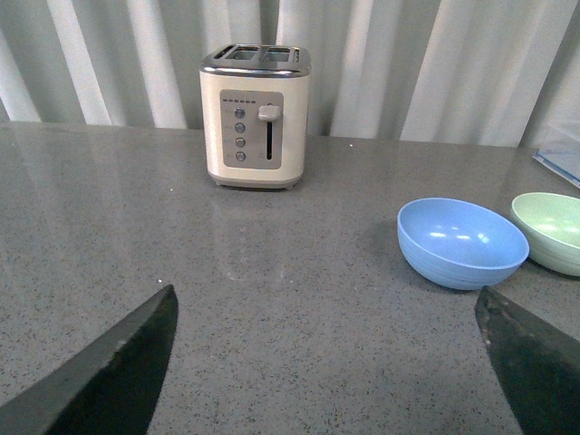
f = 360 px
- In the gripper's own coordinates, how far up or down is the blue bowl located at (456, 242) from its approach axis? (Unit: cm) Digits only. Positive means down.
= 16.7
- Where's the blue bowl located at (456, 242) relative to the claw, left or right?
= right
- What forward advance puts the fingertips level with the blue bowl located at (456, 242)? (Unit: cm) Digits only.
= 28.5
